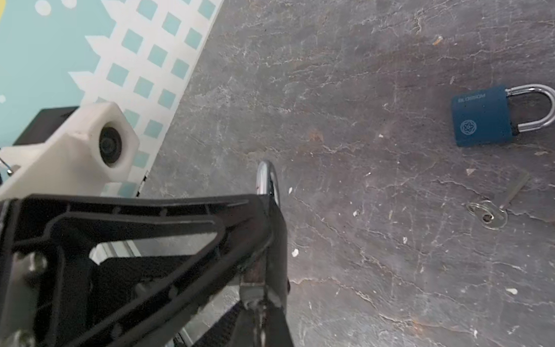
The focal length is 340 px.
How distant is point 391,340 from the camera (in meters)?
0.267

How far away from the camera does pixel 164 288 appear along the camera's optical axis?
0.303 ft

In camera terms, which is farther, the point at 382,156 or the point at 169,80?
the point at 169,80

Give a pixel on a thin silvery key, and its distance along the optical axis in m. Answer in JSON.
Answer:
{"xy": [497, 218], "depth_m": 0.238}

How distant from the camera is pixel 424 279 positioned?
262 millimetres

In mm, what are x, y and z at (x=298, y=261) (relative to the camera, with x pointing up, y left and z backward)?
(-77, -20, -337)

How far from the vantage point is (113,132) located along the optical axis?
0.171m

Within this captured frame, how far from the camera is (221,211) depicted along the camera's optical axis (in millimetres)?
106

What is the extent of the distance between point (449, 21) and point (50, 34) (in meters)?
0.535

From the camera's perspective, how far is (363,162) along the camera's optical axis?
0.315m

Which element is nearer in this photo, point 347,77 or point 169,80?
point 347,77

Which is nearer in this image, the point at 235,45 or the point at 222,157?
the point at 222,157

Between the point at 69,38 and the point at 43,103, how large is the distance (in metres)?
0.104

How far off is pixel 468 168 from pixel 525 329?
0.099 metres

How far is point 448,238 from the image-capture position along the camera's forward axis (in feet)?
0.844

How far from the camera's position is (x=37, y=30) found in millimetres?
474

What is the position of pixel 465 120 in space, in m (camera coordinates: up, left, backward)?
(0.037, -0.137, -0.252)

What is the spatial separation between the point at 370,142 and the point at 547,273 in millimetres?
149
